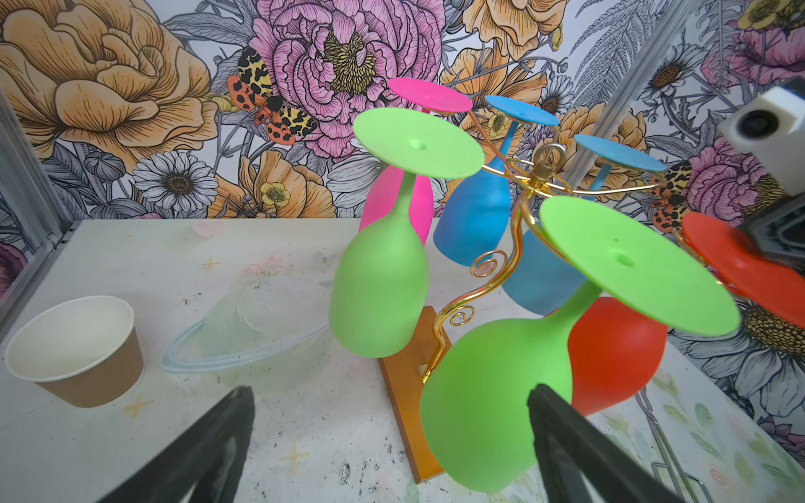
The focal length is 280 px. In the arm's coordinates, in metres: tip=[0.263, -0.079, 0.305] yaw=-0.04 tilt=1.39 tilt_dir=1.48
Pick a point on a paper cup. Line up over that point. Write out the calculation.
Paper cup: pixel (74, 348)
Going straight down, the gripper lands: below the picture
Error right in the picture ≈ -0.293 m
Error up in the picture ≈ 0.139 m
Picture right, in the arm's axes = (cos(yaw), sin(yaw)) = (cos(-0.04), sin(-0.04)) = (0.999, -0.040)
Picture up, in the arm's axes = (-sin(yaw), cos(yaw)) = (0.040, 0.999)
Move = error right × picture right + error up × picture up = -0.293 × (0.999, -0.040) + 0.139 × (0.040, 0.999) = (-0.287, 0.151) m
New position = tip + move = (0.263, -0.079) + (-0.287, 0.151) = (-0.024, 0.072) m
Length of the move = √((-0.287)² + 0.151²) = 0.324 m
Lined up before the move (within 0.02 m)? 0.324 ≥ 0.02, so no
